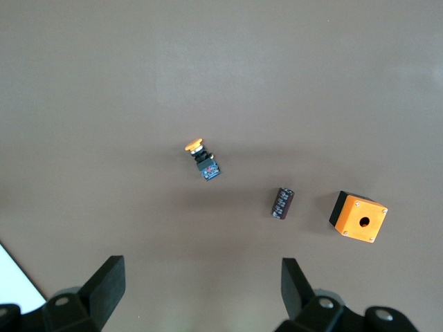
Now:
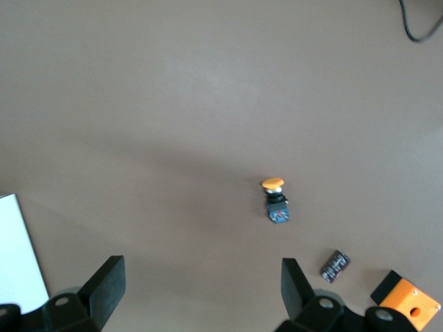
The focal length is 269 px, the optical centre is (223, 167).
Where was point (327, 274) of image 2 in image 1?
[275, 212]
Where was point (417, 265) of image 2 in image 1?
[365, 179]
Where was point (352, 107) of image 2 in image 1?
[244, 50]
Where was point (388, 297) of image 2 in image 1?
[340, 216]
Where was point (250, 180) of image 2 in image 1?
[177, 149]
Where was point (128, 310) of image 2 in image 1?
hidden
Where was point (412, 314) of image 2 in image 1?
[362, 225]
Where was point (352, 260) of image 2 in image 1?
[297, 192]
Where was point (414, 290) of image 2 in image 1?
[356, 202]
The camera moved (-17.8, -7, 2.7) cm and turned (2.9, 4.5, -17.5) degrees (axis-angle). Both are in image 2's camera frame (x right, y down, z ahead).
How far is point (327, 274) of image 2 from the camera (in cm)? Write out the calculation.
Same point in image 1: (275, 212)
Lens distortion: small
With the camera's turn undone = (275, 212) rotated by (-2.9, -4.5, 17.5) degrees = (236, 236)
Shift in x = 236 - 327 = -91 px
Pixels from centre = 236 - 223 = 13 px
Depth = (focal length × move right - pixels from centre × move ahead) / shift = (269 × (-17.8) - 13 × 2.7) / (-91) = (-4788.2 - 35.1) / (-91) = -4823.3 / (-91) = 53.0 cm
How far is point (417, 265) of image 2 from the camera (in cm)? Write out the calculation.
Same point in image 1: (365, 179)
Lens distortion: small
With the camera's turn undone = (365, 179) rotated by (-2.9, -4.5, 17.5) degrees = (328, 230)
Shift in x = 328 - 417 = -89 px
Pixels from centre = 328 - 223 = 105 px
Depth = (focal length × move right - pixels from centre × move ahead) / shift = (269 × (-17.8) - 105 × 2.7) / (-89) = (-4788.2 - 283.5) / (-89) = -5071.7 / (-89) = 57.0 cm
